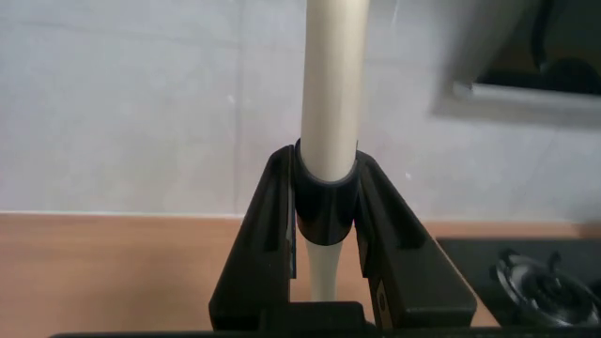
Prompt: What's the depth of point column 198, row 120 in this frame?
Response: 0.640 metres

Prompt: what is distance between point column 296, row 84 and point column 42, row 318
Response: 0.581 metres

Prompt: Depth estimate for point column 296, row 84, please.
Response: 0.630 metres

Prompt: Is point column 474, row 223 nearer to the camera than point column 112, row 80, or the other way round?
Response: point column 112, row 80

